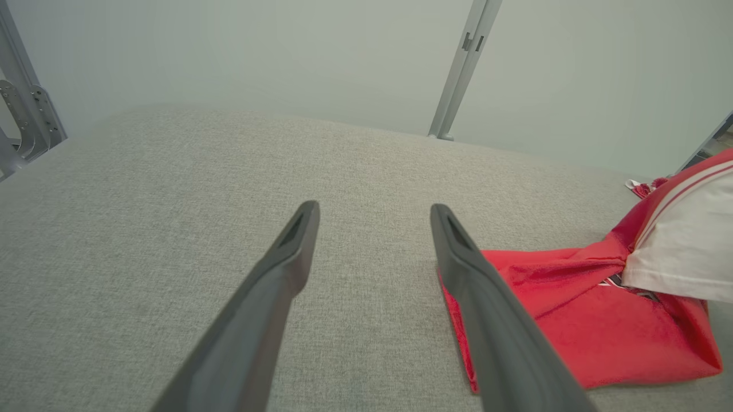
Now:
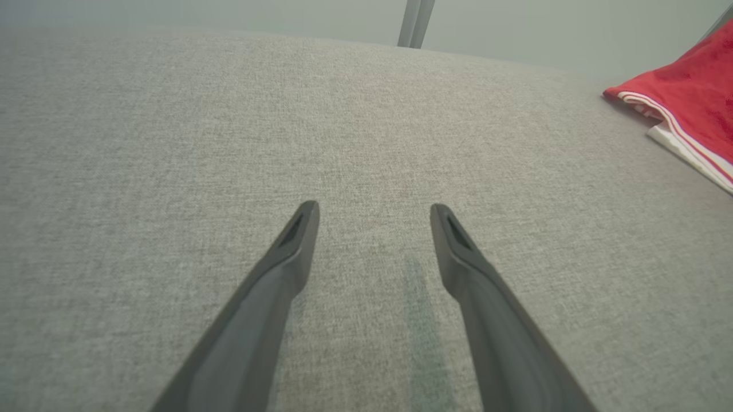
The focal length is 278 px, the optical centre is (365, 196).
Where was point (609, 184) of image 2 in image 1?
[550, 241]
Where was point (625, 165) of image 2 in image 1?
[568, 231]
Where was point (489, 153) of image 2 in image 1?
[472, 213]
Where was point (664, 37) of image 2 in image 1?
[672, 134]
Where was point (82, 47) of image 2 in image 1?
[245, 127]
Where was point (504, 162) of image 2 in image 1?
[481, 219]
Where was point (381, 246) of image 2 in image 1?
[403, 250]
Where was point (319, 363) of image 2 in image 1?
[371, 291]
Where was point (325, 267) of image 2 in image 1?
[375, 255]
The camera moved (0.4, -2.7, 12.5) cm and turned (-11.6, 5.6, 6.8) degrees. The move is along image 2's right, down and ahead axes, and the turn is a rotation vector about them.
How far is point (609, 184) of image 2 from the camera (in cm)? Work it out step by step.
Same point in image 1: (550, 241)
Lens distortion: too large to triangulate
Estimated depth ~ 17.4 cm
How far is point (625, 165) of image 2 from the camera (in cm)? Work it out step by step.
Same point in image 1: (568, 231)
Lens distortion: too large to triangulate
Estimated depth ~ 19.4 cm
